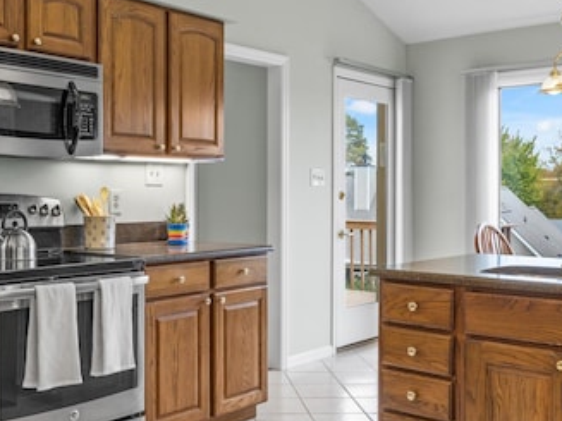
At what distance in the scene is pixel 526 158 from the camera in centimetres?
576

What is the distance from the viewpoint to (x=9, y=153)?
287cm

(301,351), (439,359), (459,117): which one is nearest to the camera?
(439,359)

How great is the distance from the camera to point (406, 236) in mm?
6106

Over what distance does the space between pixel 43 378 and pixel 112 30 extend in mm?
1659

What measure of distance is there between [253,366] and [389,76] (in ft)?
10.1

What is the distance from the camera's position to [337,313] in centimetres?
536

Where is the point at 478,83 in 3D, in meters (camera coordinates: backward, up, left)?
(-5.79, 0.99, -1.52)

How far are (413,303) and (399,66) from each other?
3886mm

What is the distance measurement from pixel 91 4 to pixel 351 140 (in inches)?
109

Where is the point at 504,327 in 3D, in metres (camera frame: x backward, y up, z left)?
(-2.40, -0.37, -0.71)

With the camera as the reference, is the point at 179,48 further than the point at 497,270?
Yes

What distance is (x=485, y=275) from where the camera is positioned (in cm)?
249

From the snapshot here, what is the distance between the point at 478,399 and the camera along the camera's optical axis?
2.45 metres

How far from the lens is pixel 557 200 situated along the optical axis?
5618mm

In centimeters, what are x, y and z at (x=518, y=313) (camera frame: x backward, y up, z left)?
(-237, -33, -74)

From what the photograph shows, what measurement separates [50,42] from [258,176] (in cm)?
216

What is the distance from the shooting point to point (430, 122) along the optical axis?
6.08 meters

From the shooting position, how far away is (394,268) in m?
2.68

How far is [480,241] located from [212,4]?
2.31m

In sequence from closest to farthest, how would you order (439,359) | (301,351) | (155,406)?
(439,359) → (155,406) → (301,351)

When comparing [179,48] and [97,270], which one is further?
[179,48]
